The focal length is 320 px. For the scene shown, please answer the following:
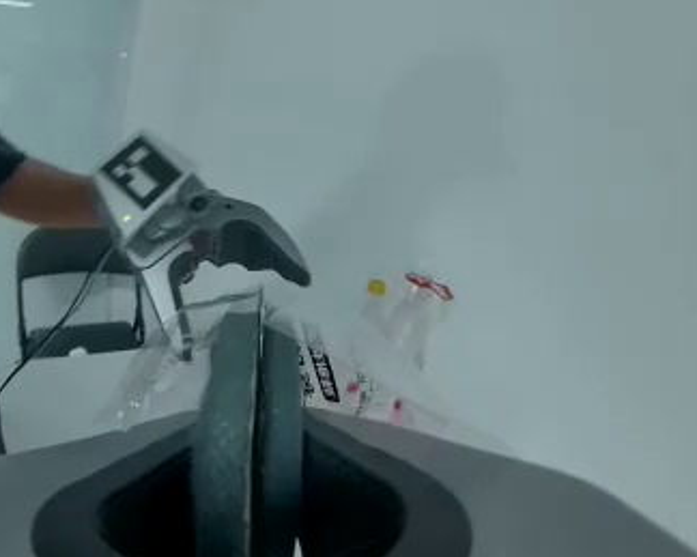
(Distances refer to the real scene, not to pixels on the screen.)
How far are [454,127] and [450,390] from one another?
387mm

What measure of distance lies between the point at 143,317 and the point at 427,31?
4.261ft

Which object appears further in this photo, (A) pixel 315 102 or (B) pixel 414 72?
(A) pixel 315 102

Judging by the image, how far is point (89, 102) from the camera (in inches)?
32.72

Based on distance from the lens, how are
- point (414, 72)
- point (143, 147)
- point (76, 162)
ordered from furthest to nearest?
point (76, 162)
point (414, 72)
point (143, 147)

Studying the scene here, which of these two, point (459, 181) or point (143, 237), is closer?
point (143, 237)

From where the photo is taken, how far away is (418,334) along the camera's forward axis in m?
0.52

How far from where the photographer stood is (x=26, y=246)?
0.78m

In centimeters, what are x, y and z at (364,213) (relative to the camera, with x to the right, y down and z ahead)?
(3.0, -11.3, 57.2)

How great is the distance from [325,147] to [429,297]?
35.1 cm

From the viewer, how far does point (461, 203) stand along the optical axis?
463 mm

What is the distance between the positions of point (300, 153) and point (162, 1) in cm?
97.1

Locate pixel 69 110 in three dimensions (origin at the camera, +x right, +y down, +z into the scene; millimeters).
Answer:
(-974, -608, 793)

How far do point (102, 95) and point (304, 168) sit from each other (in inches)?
36.68

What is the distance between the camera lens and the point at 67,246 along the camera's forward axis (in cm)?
88.5

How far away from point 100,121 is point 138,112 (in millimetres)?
156

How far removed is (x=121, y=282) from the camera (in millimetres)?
1177

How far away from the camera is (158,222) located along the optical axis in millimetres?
233

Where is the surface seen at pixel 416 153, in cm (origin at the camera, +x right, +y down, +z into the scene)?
(11.1, -19.2, 49.7)

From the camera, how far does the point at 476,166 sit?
0.44 meters

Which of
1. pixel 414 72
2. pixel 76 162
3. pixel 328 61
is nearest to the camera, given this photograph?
pixel 414 72

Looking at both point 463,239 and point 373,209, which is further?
point 373,209

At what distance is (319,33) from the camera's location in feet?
1.91
